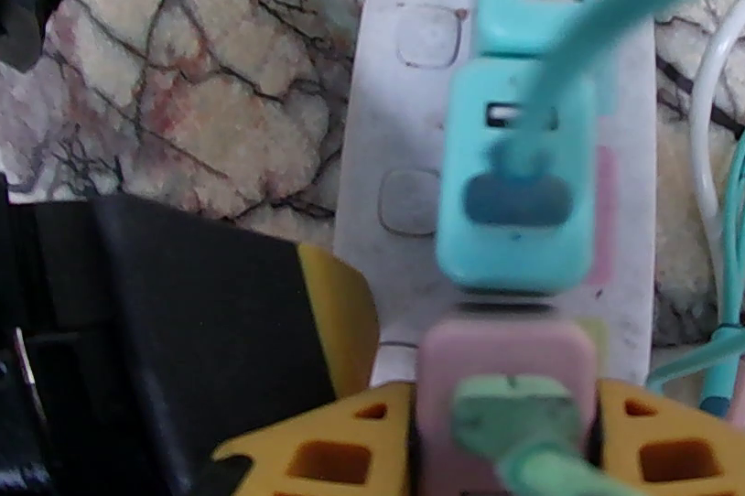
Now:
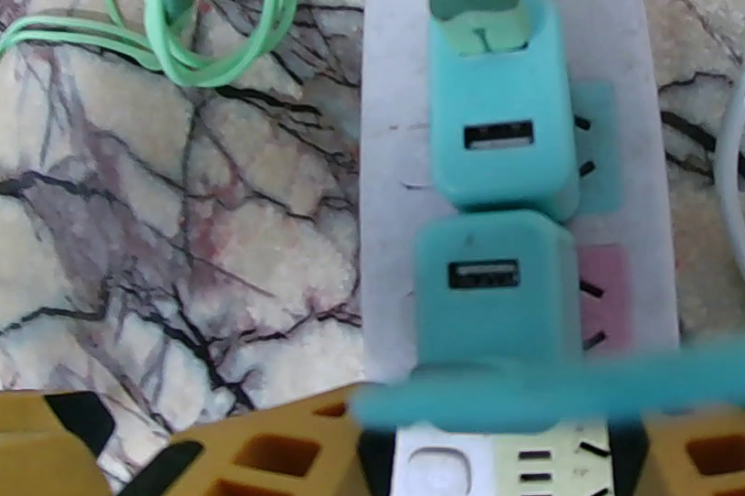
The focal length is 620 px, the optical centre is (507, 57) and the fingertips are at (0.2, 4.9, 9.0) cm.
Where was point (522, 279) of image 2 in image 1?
[560, 128]
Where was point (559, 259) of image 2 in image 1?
[593, 119]
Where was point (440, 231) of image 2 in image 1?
[481, 71]
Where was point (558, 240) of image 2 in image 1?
[594, 101]
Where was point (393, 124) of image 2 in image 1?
[400, 1]
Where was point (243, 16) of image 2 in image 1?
out of view
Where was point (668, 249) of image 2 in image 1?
[652, 160]
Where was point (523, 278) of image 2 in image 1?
[561, 127]
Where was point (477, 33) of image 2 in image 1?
out of view
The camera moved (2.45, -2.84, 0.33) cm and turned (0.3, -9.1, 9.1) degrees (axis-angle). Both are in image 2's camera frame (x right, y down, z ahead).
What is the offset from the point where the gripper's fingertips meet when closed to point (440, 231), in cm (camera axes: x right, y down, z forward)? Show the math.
Match in image 1: (481, 71)
Lens distortion: small
Without the rotation = (481, 71) rotated by (-0.3, 9.1, -9.1) degrees = (582, 70)
Shift in y = 70 - 231 = -161 px
Pixels from centre = 70 - 57 = 13 px
Depth = (focal length * move down - pixels from centre * move ahead) / shift = (620 * (-2.84) - 13 * 0.33) / (-161) = (-1760.8 - 4.29) / (-161) = -1765.09 / (-161) = 11.0 cm
Right of the camera = (x - centre x) * depth / focal length = (440 - 507) * 11.0 / 620 = -1.2 cm
Down from the camera = (y - centre y) * depth / focal length = (231 - 57) * 11.0 / 620 = 3.1 cm
Offset = (right, down, depth) - fingertips = (-1.2, 3.1, 11.0) - (0.2, 4.9, 9.0) = (-1.4, -1.8, 2.0) cm
Would the fingertips close on that exact spot? no
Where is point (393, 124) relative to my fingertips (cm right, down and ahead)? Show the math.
Match in image 1: (400, 1)
Lens distortion: small
Without the rotation = (400, 1) rotated by (-0.3, 9.1, -9.1) degrees = (492, 15)
Shift in y = 15 - 124 = -109 px
Pixels from centre = 15 - 57 = -42 px
Depth = (focal length * move down - pixels from centre * move ahead) / shift = (620 * (-2.84) - (-42) * 0.33) / (-109) = (-1760.8 - (-13.86)) / (-109) = -1746.94 / (-109) = 16.0 cm
Right of the camera = (x - centre x) * depth / focal length = (393 - 507) * 16.0 / 620 = -2.9 cm
Down from the camera = (y - centre y) * depth / focal length = (124 - 57) * 16.0 / 620 = 1.7 cm
Offset = (right, down, depth) - fingertips = (-2.9, 1.7, 16.0) - (0.2, 4.9, 9.0) = (-3.1, -3.2, 7.0) cm
Would the fingertips close on that exact spot? no
